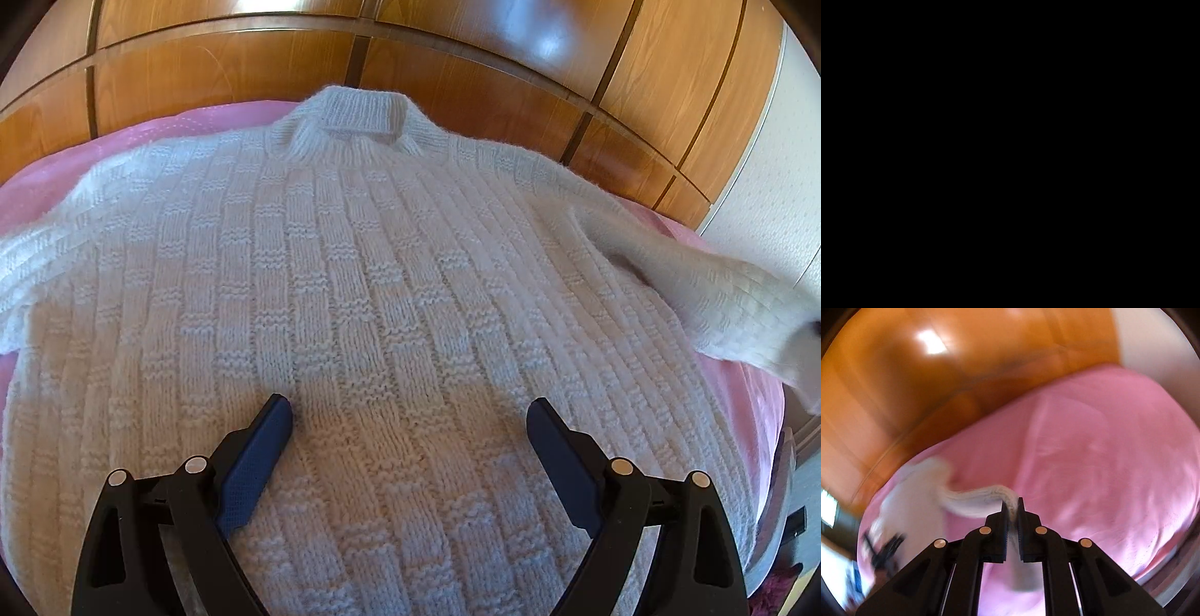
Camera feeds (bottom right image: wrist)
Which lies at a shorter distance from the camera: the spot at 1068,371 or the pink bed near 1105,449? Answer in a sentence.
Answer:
Of the spot at 1068,371 and the pink bed near 1105,449, the camera is closer to the pink bed near 1105,449.
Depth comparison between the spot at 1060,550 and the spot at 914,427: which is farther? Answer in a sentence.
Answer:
Of the spot at 1060,550 and the spot at 914,427, the camera is farther from the spot at 914,427.
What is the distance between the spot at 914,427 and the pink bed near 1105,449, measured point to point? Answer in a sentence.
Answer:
From the spot at 914,427 to the pink bed near 1105,449 it is 27.0 inches.
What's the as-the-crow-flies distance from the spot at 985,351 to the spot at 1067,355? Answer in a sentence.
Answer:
Measured in 3D, the distance from the spot at 985,351 to the spot at 1067,355 is 13.1 inches.
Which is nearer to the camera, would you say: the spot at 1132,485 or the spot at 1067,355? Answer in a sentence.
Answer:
Measured from the camera, the closer of the spot at 1132,485 and the spot at 1067,355 is the spot at 1132,485.
